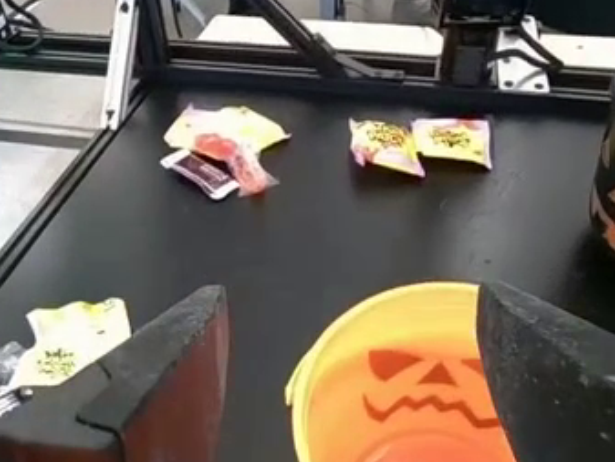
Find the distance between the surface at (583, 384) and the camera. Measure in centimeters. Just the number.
7.5
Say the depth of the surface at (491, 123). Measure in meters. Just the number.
0.610
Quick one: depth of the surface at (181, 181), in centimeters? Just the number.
55.2
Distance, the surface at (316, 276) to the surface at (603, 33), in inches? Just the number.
94.3
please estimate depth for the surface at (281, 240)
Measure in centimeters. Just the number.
49.2
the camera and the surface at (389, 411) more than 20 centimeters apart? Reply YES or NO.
YES.
